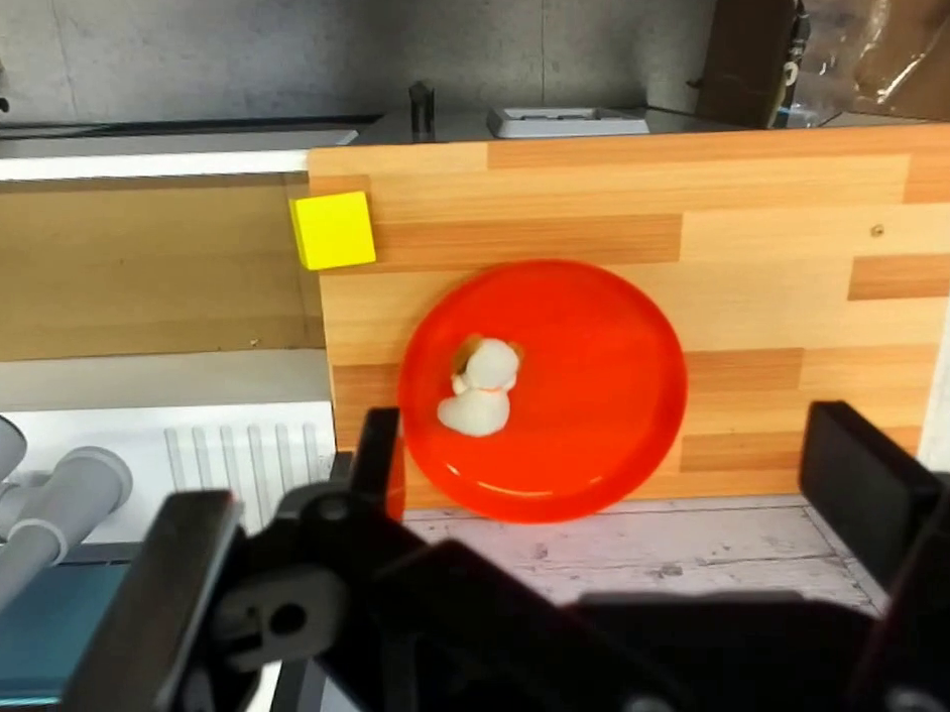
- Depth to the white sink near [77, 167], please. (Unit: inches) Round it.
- 18 in
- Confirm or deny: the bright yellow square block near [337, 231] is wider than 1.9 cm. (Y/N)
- Y
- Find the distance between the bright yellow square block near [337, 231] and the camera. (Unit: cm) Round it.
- 42 cm
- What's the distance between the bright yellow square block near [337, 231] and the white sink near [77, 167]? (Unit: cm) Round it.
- 17 cm
